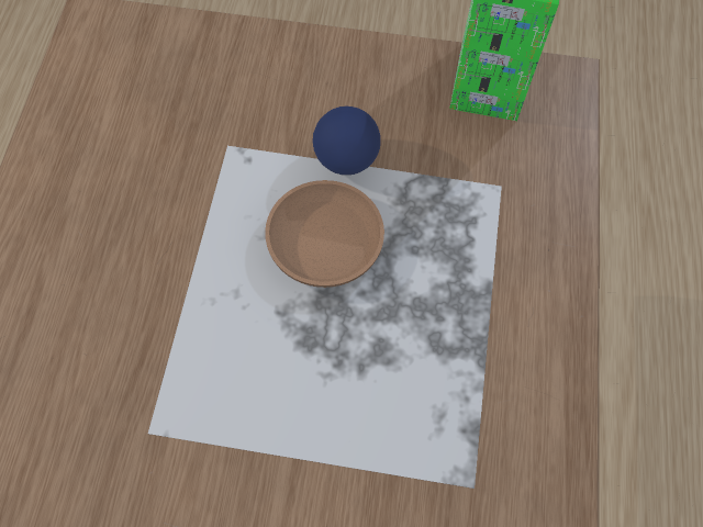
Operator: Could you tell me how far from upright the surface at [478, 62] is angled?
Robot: 0 deg
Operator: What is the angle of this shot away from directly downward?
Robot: 26 deg
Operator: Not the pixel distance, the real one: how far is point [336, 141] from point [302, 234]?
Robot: 0.08 meters
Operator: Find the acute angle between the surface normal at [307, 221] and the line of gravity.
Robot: 0 deg
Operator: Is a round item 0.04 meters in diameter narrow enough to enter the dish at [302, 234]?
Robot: yes
